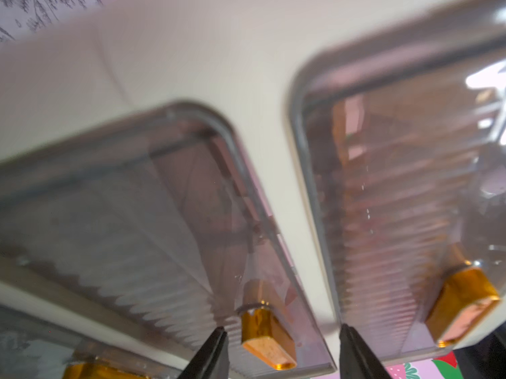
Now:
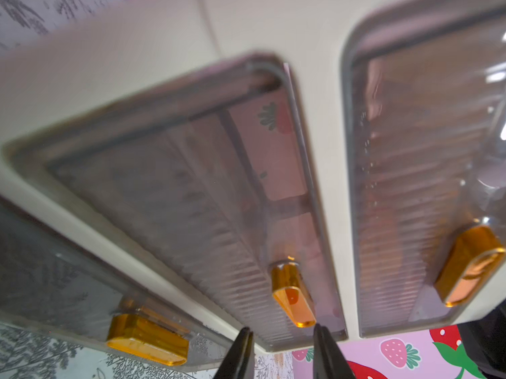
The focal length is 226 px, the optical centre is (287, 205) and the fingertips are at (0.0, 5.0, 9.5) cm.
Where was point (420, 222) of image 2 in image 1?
[406, 263]
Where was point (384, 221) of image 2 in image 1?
[365, 264]
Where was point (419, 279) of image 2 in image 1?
[409, 317]
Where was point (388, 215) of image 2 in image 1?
[368, 258]
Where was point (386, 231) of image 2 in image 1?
[368, 273]
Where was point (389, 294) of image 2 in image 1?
[377, 332]
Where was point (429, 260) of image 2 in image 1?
[418, 300]
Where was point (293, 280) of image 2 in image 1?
[265, 326]
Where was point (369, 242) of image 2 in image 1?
[350, 285]
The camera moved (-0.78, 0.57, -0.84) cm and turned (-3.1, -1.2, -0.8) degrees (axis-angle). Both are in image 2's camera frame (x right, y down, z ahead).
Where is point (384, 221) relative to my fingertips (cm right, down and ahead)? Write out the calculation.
Same point in image 1: (365, 264)
Lens distortion: small, but non-square pixels can throw off triangulation
Estimated depth ≈ 7.8 cm
Right of the camera = (x − centre x) × depth ÷ focal length = (384 − 287) × 7.8 ÷ 226 = 3.3 cm
Down from the camera = (y − centre y) × depth ÷ focal length = (221 − 205) × 7.8 ÷ 226 = 0.6 cm
From the fingertips = (right, down, depth) − fingertips = (3.3, 0.6, 7.8) − (0.0, 5.0, 9.5) = (3.3, -4.4, -1.7) cm
Between the fingers? no
